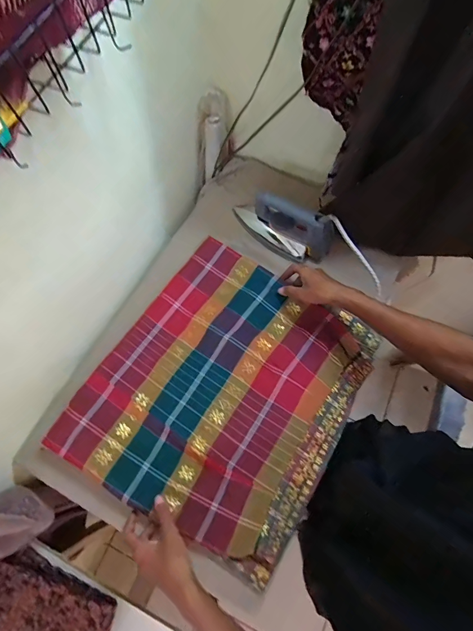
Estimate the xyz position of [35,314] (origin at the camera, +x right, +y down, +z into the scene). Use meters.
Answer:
(-0.414, -0.003, 0.703)

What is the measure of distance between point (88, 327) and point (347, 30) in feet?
2.32

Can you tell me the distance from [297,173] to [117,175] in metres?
0.42

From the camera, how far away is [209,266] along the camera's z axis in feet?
2.32

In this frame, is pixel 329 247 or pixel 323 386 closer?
pixel 323 386

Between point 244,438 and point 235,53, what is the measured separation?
2.500 feet

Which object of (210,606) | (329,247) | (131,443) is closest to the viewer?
(210,606)

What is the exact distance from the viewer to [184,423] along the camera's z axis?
60.0 cm

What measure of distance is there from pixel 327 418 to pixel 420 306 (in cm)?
58.9

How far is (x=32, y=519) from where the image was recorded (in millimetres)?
582

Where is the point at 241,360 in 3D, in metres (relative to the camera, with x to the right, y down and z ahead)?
(0.010, 0.082, 0.628)

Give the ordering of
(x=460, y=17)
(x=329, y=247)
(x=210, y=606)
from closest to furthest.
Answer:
(x=460, y=17)
(x=210, y=606)
(x=329, y=247)

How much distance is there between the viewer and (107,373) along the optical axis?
62.5cm

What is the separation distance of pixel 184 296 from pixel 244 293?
0.400 feet

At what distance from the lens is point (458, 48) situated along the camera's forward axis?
1.250 feet

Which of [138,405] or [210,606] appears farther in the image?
[138,405]

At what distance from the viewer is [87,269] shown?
0.76m

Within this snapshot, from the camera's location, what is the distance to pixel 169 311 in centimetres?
67.9

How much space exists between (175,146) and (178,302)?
0.33 meters

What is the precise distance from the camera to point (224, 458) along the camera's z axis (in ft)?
1.91

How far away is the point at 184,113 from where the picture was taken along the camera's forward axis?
2.257 feet

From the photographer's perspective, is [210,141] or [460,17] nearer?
[460,17]

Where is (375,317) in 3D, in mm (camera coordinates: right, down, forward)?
(213, 3, 522)
